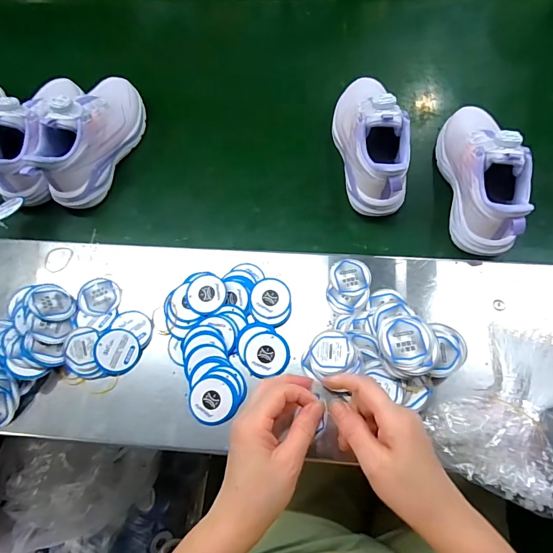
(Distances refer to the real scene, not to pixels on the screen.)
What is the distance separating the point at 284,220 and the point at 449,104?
32.9cm

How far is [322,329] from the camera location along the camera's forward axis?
0.45 metres

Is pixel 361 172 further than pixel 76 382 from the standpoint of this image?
Yes

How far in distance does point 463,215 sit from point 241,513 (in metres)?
0.41

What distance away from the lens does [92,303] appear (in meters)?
0.46

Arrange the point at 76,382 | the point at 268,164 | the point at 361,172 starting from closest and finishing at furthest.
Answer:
1. the point at 76,382
2. the point at 361,172
3. the point at 268,164

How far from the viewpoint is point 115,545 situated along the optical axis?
688 millimetres

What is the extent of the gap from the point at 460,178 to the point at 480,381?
0.816 ft

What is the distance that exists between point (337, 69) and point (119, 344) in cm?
54.7

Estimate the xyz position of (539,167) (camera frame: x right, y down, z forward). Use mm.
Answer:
(370, -153, 544)

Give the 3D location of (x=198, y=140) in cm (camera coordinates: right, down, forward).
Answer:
(-12.1, -21.0, 59.6)

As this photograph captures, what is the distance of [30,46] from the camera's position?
66.0 centimetres

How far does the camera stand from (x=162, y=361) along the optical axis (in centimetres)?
43.8

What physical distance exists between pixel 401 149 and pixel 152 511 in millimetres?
743

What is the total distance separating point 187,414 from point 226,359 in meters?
0.07

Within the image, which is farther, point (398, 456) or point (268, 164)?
point (268, 164)

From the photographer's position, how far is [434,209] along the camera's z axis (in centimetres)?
54.0

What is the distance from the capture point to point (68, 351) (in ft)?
1.42

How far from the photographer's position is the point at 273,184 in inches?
21.93

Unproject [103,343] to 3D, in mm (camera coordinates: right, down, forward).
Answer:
(-193, 75, 433)

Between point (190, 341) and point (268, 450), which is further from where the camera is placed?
point (190, 341)

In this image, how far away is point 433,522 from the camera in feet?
0.89

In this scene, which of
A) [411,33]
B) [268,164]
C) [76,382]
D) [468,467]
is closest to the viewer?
[468,467]
